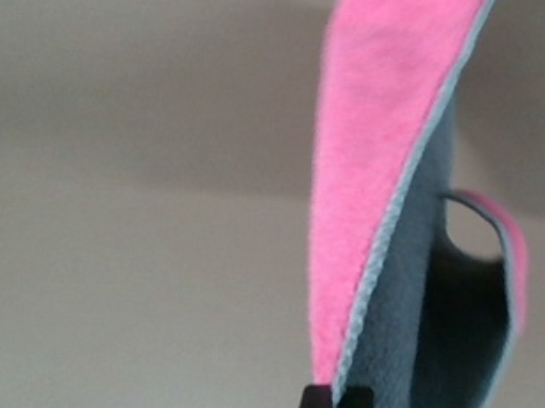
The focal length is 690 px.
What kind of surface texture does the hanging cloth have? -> Soft and fuzzy
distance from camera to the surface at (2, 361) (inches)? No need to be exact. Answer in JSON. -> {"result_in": 25}
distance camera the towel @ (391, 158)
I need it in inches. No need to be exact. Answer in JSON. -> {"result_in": 7}
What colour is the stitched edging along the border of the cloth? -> The stitched edging is light greyish blue.
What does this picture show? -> A pink and blue-grey cloth with a stitched edge hangs down and folds over on itself in front of a plain grey-beige background, with small dark gripper tips at the bottom of the view.
